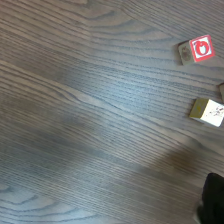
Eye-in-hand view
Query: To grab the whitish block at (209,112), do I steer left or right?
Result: Right.
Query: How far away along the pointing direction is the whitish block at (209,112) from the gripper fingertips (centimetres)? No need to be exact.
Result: About 17 cm.
